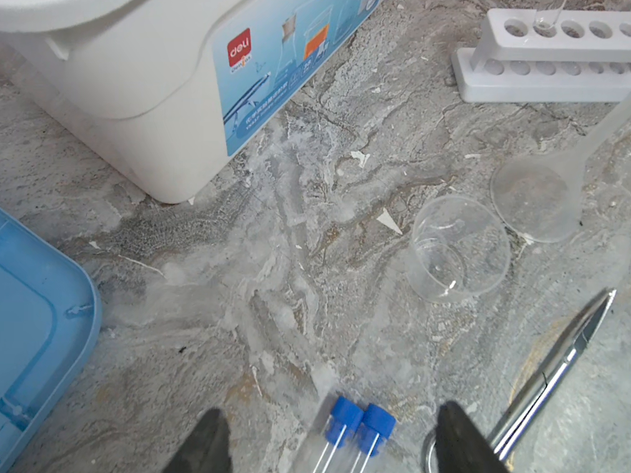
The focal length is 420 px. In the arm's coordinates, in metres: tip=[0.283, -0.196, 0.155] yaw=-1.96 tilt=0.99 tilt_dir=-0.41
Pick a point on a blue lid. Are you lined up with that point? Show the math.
Blue lid: pixel (345, 414)
Where the gripper would land if lowered vertically: (314, 442)
Gap right in the image ≈ 0.016 m
Gap up in the image ≈ 0.011 m
Image right, in the arm's axes = (cos(yaw), sin(yaw)) = (cos(-1.96), sin(-1.96)) = (-0.379, -0.925)
Image up, in the arm's axes = (-sin(yaw), cos(yaw)) = (0.925, -0.379)
Move = gap right · image right + gap up · image up = 0.016 · (-0.379, -0.925) + 0.011 · (0.925, -0.379) = (0.004, -0.019) m
Target = tip + move = (0.283, -0.196) + (0.004, -0.019) = (0.287, -0.215) m
Length of the move = √(0.004² + (-0.019)²) = 0.019 m
Lined up (within 0.02 m)? 0.019 < 0.02, so yes
